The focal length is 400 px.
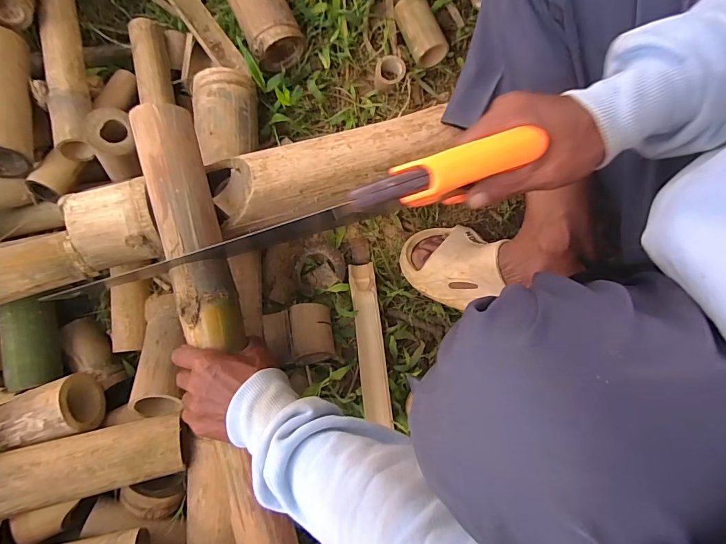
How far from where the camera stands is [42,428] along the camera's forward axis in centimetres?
43.0

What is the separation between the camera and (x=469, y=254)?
519 millimetres

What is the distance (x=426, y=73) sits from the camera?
2.154ft

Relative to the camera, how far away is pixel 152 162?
0.409m

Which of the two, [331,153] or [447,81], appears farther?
[447,81]

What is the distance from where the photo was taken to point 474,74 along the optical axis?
1.520ft

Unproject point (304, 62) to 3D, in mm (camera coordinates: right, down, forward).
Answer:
(-94, -339, 646)

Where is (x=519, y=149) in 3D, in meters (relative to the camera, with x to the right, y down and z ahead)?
(0.112, -0.088, 0.286)

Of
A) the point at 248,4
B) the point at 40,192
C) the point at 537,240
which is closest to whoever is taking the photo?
the point at 537,240

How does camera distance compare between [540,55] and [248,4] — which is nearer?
[540,55]

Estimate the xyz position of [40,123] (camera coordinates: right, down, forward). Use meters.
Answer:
(-0.437, -0.200, 0.542)

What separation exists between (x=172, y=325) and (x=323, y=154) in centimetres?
28.9

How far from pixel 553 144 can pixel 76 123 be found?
53.2 centimetres

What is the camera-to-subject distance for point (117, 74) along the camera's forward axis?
592 mm

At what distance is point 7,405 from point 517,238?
614 mm

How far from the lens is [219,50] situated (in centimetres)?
63.5

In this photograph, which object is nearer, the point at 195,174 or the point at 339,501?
the point at 339,501

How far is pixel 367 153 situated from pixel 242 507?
15.84 inches

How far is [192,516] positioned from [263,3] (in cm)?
68.3

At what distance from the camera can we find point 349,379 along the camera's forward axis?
1.815 ft

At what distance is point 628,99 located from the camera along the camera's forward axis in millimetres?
287

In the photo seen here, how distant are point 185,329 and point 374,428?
0.222 metres

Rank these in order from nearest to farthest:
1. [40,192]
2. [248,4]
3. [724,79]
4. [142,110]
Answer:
[724,79] < [142,110] < [40,192] < [248,4]
